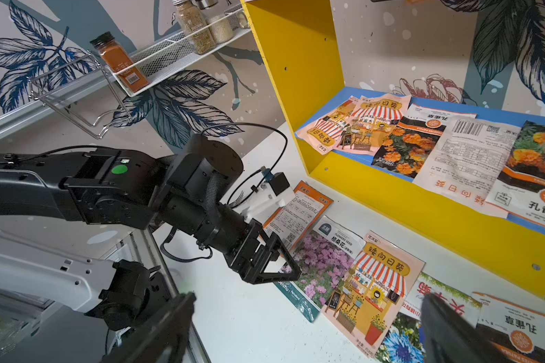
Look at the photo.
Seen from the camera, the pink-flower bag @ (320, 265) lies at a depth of 458 mm.
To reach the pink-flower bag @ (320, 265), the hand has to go right.
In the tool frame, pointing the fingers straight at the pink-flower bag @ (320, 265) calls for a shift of 30 mm to the right and 270 mm down.
